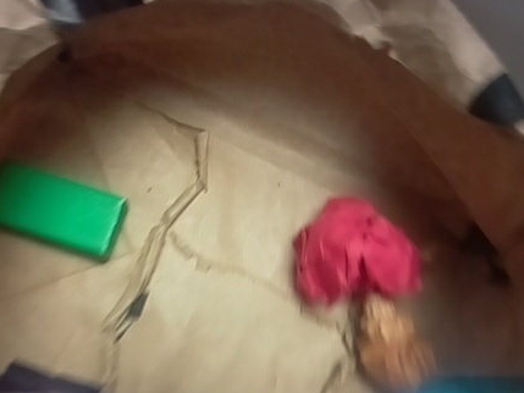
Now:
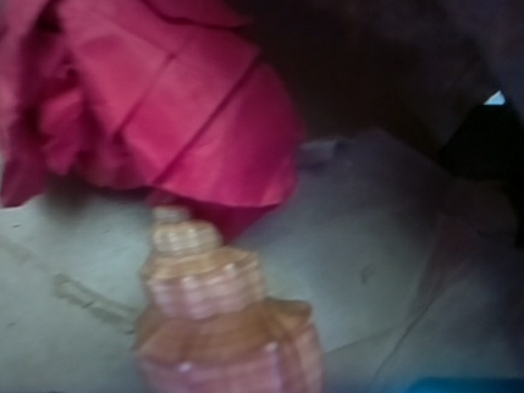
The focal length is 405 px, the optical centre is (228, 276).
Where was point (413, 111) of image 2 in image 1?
[448, 227]
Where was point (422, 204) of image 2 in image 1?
[454, 267]
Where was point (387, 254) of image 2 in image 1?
[441, 290]
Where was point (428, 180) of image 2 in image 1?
[456, 257]
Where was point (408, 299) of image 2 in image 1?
[452, 309]
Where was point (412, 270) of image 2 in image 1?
[452, 296]
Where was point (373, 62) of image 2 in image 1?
[429, 206]
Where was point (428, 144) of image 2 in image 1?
[455, 241]
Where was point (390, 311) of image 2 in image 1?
[444, 315]
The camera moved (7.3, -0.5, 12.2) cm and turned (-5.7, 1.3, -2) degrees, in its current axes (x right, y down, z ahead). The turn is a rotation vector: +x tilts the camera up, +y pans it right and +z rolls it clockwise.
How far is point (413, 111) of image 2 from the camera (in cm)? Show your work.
Match in image 1: (448, 227)
Lens distortion: too large to triangulate
Estimated depth ~ 9.5 cm
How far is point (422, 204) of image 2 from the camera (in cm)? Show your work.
Match in image 1: (454, 267)
Lens distortion: too large to triangulate
Estimated depth ~ 9.4 cm
